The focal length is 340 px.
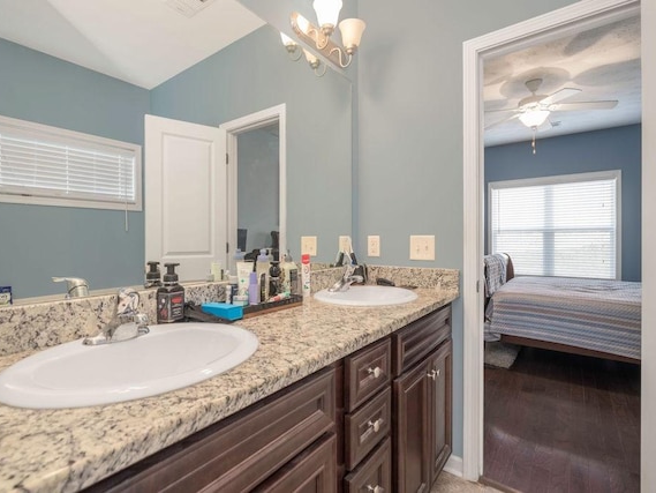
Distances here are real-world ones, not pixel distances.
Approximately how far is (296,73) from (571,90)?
2.60 metres

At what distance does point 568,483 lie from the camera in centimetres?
161

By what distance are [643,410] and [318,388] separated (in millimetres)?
1183

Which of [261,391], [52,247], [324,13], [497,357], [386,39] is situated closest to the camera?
[261,391]

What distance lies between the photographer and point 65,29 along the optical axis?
0.85 m

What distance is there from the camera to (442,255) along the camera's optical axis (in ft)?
5.65

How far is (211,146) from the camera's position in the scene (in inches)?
48.7

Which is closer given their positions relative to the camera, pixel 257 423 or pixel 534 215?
pixel 257 423

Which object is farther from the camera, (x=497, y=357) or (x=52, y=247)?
(x=497, y=357)

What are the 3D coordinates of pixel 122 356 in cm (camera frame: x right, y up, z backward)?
(-49, -26, -79)

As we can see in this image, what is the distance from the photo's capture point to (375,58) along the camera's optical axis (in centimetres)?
192

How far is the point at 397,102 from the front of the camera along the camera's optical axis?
185cm

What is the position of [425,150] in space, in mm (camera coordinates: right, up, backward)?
(495, 487, -1752)

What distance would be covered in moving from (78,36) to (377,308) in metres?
1.22

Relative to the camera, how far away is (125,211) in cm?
97

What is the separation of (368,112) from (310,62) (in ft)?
1.40

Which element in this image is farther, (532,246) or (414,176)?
(532,246)

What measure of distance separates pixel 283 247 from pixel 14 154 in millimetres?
990

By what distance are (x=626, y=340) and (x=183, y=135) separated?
3393 mm

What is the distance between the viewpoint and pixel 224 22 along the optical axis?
1242 millimetres

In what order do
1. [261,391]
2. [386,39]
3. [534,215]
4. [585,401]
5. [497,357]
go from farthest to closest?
[534,215] > [497,357] > [585,401] > [386,39] > [261,391]

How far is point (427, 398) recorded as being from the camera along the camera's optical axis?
4.40 feet

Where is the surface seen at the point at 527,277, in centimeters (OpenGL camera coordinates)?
(265, -42, -465)
